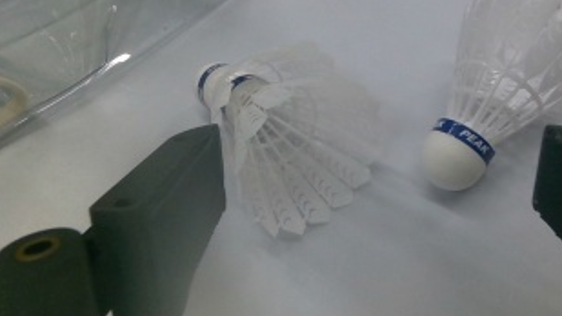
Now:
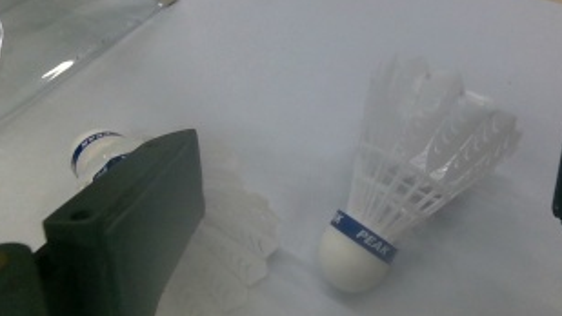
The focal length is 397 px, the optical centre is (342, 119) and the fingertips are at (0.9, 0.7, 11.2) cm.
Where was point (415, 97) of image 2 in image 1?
[514, 12]
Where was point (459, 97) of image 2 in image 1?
[557, 10]
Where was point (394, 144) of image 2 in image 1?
[493, 56]
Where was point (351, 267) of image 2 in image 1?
[454, 163]
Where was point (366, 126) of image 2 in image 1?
[464, 46]
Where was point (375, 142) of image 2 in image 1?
[474, 56]
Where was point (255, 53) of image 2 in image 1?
[343, 11]
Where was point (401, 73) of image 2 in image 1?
out of view
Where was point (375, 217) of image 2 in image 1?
[475, 120]
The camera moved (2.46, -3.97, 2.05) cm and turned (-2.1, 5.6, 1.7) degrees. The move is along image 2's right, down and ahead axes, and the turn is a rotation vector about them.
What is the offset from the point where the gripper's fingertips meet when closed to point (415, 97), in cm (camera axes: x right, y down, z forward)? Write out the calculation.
Same point in image 1: (514, 12)
Lens distortion: small
With the camera's turn undone = (514, 12) rotated by (2.1, -5.6, -1.7) degrees = (468, -4)
Disparity in y = -4 − 97 = -101 px
Pixels from centre = -4 − 119 = -123 px
Depth = (focal length × move down − pixels from centre × move ahead) / disparity = (397 × (-3.97) − (-123) × 2.05) / (-101) = (-1576.09 − (-252.15)) / (-101) = -1323.94 / (-101) = 13.1 cm
Right of the camera = (x − centre x) × depth / focal length = (415 − 342) × 13.1 / 397 = 2.4 cm
Down from the camera = (y − centre y) × depth / focal length = (97 − 119) × 13.1 / 397 = -0.7 cm
From the fingertips = (right, down, depth) − fingertips = (2.4, -0.7, 13.1) − (0.9, 0.7, 11.2) = (1.5, -1.4, 1.9) cm
Would closing now pinch that exact spot? no
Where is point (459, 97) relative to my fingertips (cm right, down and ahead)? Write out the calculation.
Same point in image 1: (557, 10)
Lens distortion: small
With the camera's turn undone = (557, 10) rotated by (2.1, -5.6, -1.7) degrees = (508, -6)
Disparity in y = -6 − 97 = -103 px
Pixels from centre = -6 − 119 = -125 px
Depth = (focal length × move down − pixels from centre × move ahead) / disparity = (397 × (-3.97) − (-125) × 2.05) / (-103) = (-1576.09 − (-256.25)) / (-103) = -1319.84 / (-103) = 12.8 cm
Right of the camera = (x − centre x) × depth / focal length = (459 − 342) × 12.8 / 397 = 3.8 cm
Down from the camera = (y − centre y) × depth / focal length = (97 − 119) × 12.8 / 397 = -0.7 cm
From the fingertips = (right, down, depth) − fingertips = (3.8, -0.7, 12.8) − (0.9, 0.7, 11.2) = (2.9, -1.4, 1.6) cm
Would closing now pinch that exact spot? no
